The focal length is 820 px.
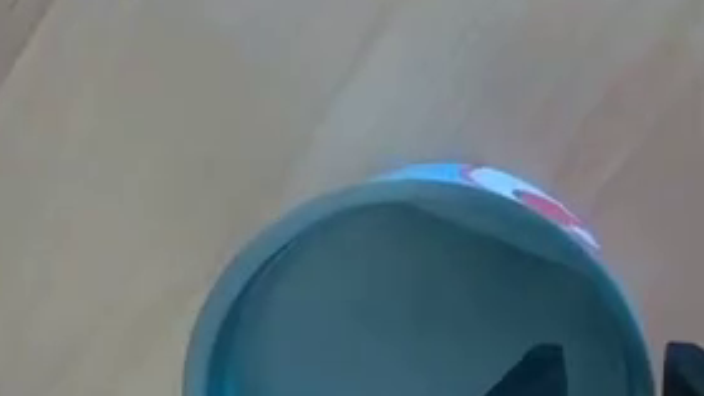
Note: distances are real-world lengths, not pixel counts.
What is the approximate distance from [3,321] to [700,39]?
0.434ft

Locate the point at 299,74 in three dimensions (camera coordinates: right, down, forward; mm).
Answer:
(-8, -21, 143)

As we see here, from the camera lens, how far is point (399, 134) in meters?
0.14

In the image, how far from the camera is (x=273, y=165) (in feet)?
0.48

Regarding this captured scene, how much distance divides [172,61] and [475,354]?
2.80 inches

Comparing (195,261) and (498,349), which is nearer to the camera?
(498,349)

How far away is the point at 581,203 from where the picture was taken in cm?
13.5

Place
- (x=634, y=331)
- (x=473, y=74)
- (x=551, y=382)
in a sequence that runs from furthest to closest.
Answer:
(x=473, y=74)
(x=634, y=331)
(x=551, y=382)

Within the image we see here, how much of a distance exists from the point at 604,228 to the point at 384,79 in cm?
4.5

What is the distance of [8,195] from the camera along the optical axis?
15.8 cm

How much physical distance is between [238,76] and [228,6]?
0.038 ft

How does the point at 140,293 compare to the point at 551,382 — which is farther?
the point at 140,293

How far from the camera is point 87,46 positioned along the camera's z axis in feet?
0.50

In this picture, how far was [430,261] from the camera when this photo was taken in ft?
0.41

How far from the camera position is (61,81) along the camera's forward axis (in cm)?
15.3

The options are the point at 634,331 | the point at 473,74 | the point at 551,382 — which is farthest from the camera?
the point at 473,74

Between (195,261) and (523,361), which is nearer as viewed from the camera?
(523,361)

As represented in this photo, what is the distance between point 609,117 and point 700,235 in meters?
0.03

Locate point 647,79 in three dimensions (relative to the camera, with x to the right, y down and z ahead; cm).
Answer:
(4.9, -2.0, 13.0)

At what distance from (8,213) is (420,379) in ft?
0.26

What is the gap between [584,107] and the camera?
133 millimetres

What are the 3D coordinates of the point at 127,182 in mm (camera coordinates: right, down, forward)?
(-38, -2, 153)

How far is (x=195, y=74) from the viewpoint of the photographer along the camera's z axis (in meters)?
0.15
